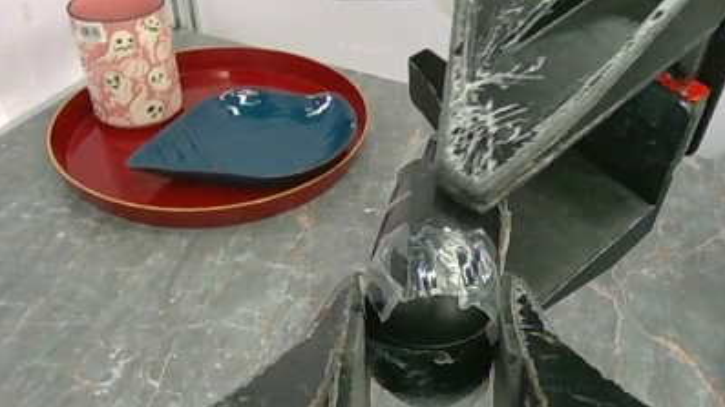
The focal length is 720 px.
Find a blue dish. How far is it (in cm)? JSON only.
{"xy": [251, 134], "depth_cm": 68.8}
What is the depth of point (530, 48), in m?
0.148
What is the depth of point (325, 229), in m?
0.622
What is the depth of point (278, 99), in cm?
72.6
